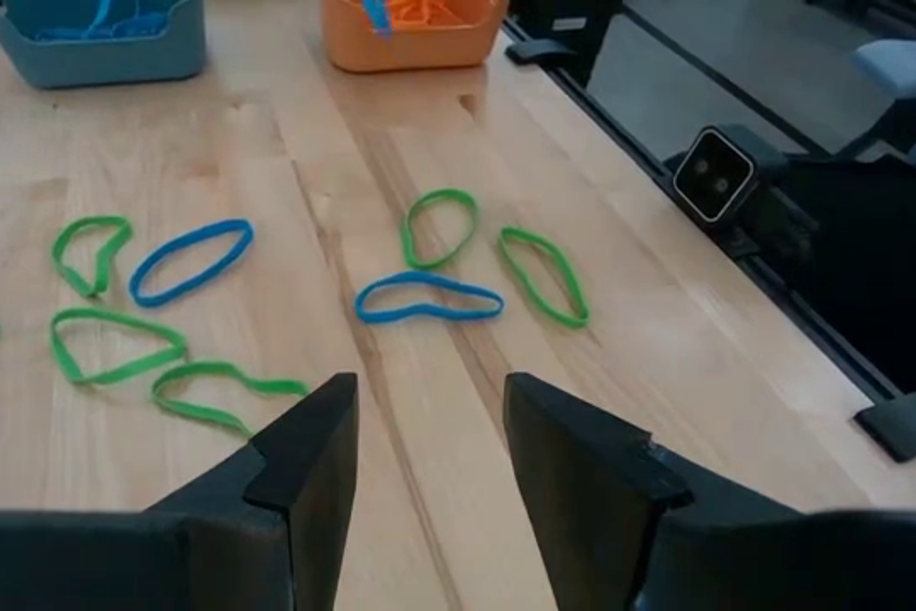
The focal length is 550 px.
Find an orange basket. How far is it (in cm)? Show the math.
Position in the image: (443, 31)
Opposite edges: (323, 36), (494, 36)
Size in pixels = 494 - 323 = 171 px
Physical size: about 13.6 cm
Depth = focal length * physical size / size in pixels = 550 * 13.6 / 171 = 43.7 cm
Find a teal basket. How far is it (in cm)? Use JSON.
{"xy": [56, 65], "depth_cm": 39.3}
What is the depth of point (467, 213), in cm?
33.9
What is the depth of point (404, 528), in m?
0.215
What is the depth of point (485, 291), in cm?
29.1
